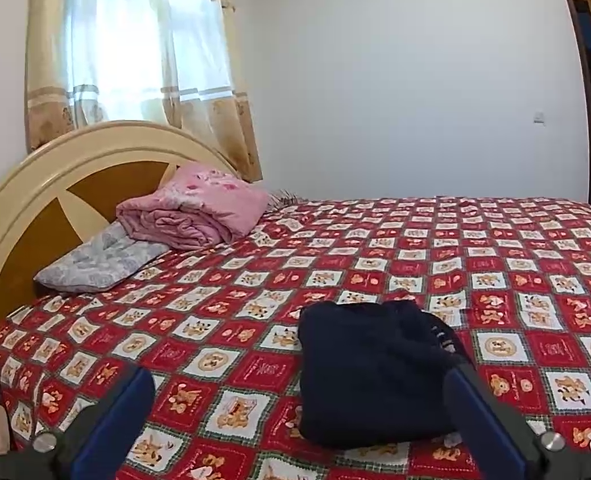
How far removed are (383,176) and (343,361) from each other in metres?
2.097

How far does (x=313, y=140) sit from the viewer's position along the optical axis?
240.5 cm

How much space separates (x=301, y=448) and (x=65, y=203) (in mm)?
1141

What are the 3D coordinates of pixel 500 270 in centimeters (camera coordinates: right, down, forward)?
(46.4, 6.1, 68.9)

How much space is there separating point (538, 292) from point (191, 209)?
1.074m

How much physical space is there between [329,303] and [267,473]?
302 mm

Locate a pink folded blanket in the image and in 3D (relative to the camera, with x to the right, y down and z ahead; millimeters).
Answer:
[194,210], at (-355, -106, 1191)

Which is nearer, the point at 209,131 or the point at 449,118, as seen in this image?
the point at 209,131

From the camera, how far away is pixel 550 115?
6.088 feet

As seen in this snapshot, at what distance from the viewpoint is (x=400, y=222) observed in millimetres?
1201

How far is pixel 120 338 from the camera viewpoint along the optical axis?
0.627 metres

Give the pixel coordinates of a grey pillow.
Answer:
[97, 261]

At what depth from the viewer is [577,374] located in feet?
1.118

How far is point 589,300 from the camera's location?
0.504 m

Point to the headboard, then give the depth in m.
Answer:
[23, 205], 0.885 m

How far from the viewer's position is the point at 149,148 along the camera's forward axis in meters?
1.415

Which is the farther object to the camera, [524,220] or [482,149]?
[482,149]

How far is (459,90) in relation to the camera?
6.695 ft

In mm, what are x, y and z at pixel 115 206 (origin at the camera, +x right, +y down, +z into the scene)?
(-715, -146, 1259)

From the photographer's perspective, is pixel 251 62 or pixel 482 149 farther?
pixel 251 62

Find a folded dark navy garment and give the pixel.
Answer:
(373, 375)
